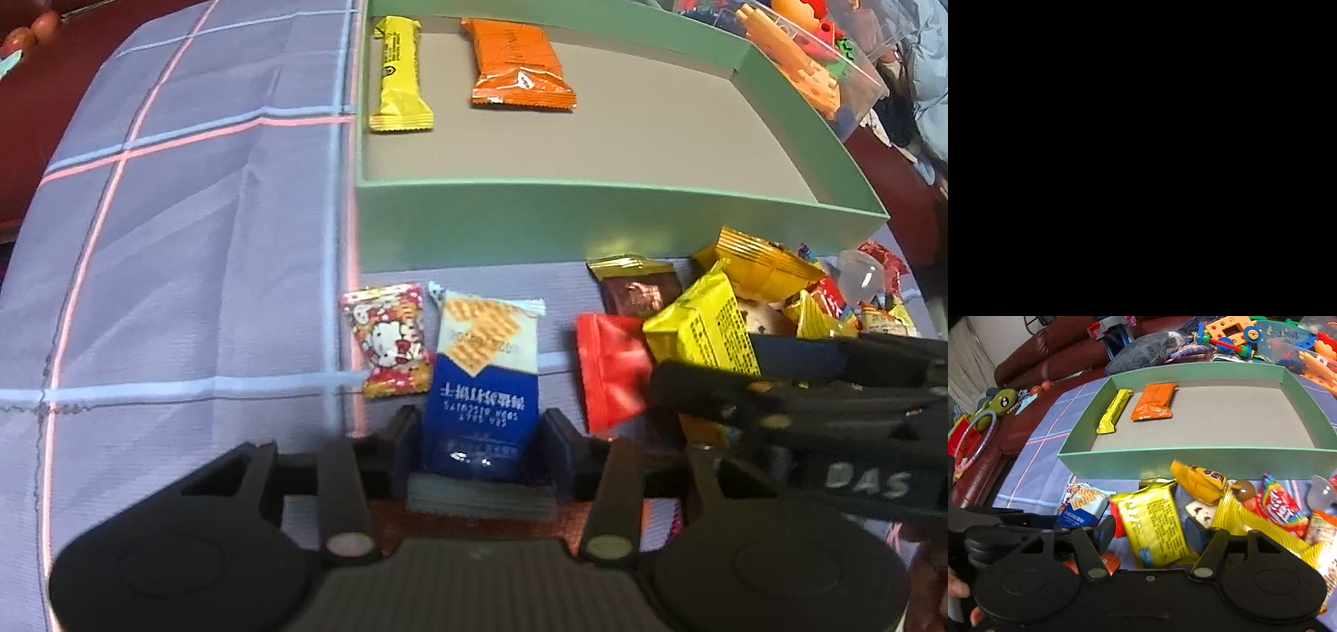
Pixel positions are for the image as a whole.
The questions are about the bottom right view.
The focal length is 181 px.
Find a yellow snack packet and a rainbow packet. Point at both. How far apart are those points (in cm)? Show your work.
Yellow snack packet: pixel (1154, 525), depth ~ 15.7 cm
Rainbow packet: pixel (1276, 505), depth ~ 14.8 cm
Offset across the image ~ 12.4 cm
Depth offset = 15.7 - 14.8 = 0.9 cm
Distance = sqrt(offset across the image**2 + depth offset**2) = sqrt(12.4**2 + 0.9**2) = 12.4 cm
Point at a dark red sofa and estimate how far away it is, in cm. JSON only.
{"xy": [1057, 345], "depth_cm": 90.9}
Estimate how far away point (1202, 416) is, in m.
0.280
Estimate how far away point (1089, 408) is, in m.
0.296
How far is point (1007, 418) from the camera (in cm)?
89.0
